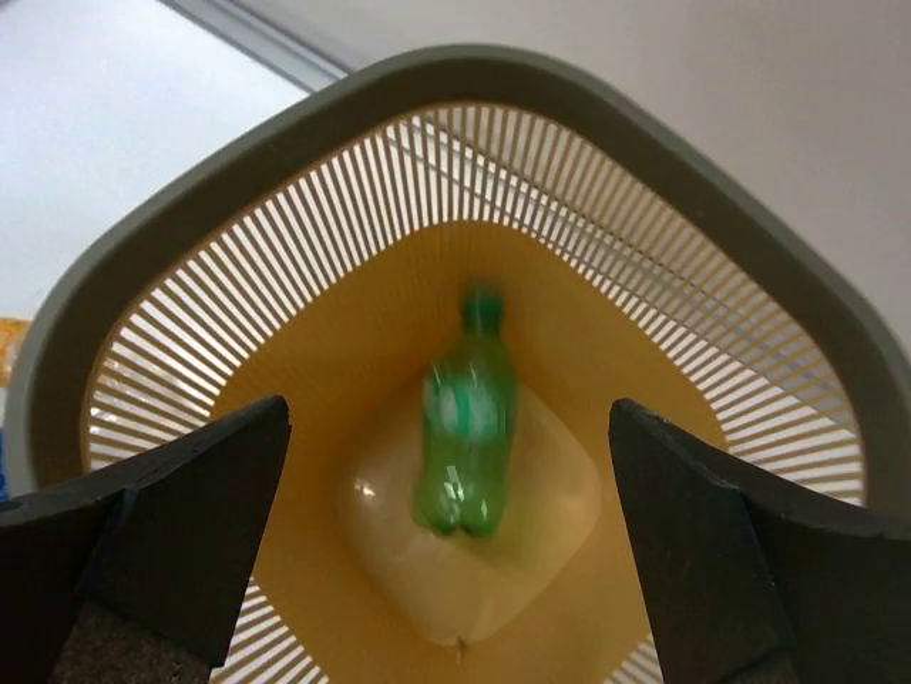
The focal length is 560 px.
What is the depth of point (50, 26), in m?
0.611
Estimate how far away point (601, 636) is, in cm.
27.8
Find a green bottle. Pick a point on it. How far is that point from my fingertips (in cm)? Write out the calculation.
Where the fingertips would meet: pixel (446, 409), depth ≈ 14.9 cm
Green bottle: pixel (473, 384), depth ≈ 38.9 cm
Forward = object depth - fingertip depth = 38.9 - 14.9 = 24.0 cm
Right of the fingertips ≈ 0.9 cm
Down from the fingertips ≈ 1.3 cm
Straight-line distance = √(forward² + right² + down²) = √(24.0² + 0.9² + 1.3²) = 24.1 cm
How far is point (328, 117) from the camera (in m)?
0.211
